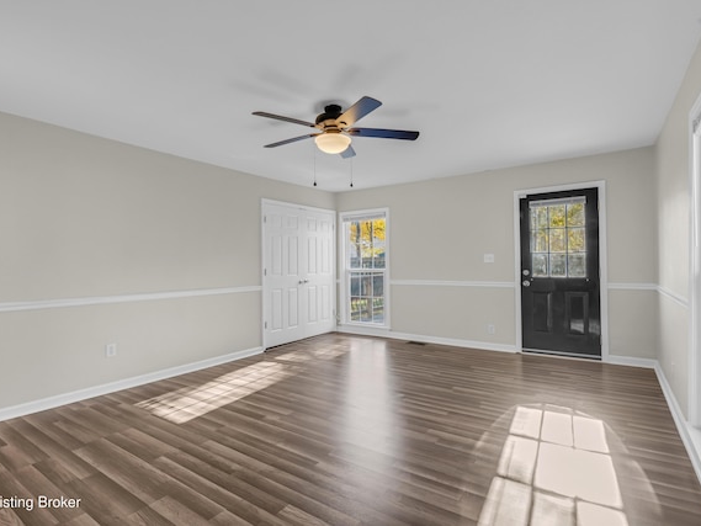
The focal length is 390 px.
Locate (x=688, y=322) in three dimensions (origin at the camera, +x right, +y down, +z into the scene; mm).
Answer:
(2257, 396, 2709)

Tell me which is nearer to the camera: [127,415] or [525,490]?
[525,490]

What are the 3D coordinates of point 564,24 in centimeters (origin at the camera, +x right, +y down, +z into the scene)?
(115, -129, 215)

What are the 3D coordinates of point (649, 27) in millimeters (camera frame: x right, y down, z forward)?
(1637, -1289, 2207)

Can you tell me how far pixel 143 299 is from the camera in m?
4.08

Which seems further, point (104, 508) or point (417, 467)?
point (417, 467)

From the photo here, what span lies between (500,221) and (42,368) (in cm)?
536

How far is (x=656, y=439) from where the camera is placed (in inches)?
109

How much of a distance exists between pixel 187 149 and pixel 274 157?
0.95 meters

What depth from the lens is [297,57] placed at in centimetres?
241

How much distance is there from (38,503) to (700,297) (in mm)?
3997

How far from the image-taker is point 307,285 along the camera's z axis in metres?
6.28

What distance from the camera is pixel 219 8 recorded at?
6.38 feet

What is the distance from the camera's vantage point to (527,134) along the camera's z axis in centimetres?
399

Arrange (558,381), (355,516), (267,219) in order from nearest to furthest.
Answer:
(355,516) < (558,381) < (267,219)

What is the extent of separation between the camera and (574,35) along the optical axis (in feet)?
7.42

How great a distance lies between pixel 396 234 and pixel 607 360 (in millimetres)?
3220

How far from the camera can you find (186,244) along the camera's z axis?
4521mm

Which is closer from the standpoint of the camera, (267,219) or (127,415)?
(127,415)

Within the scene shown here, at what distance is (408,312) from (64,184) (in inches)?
184

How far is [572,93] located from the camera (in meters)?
3.03

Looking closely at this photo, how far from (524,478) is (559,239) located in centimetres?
357

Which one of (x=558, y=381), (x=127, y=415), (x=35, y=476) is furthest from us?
(x=558, y=381)
